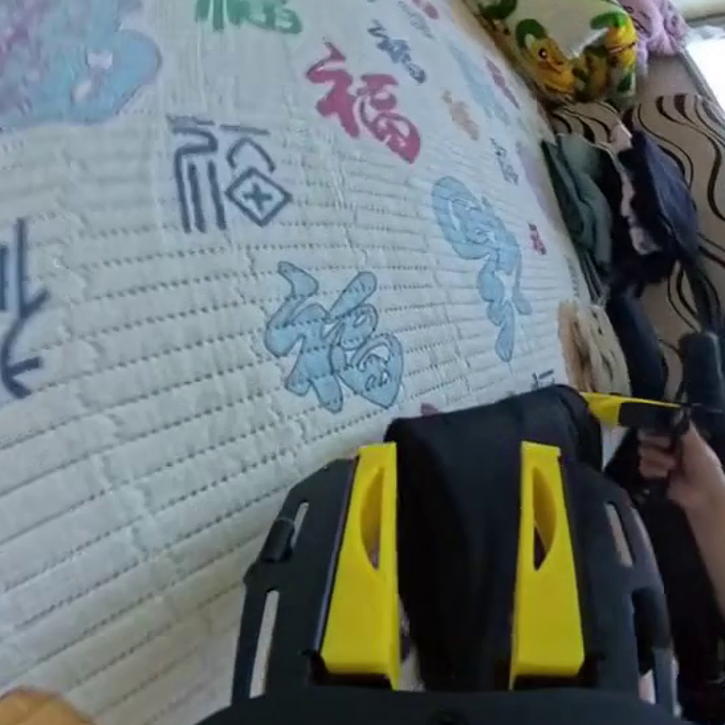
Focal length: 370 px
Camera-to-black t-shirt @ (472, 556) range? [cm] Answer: 22.6
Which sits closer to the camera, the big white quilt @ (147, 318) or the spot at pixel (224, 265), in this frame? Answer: big white quilt @ (147, 318)
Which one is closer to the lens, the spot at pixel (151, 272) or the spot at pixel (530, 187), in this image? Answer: spot at pixel (151, 272)
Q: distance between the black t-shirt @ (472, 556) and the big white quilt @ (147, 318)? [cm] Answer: 25.1
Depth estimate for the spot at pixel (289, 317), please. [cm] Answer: 25.1
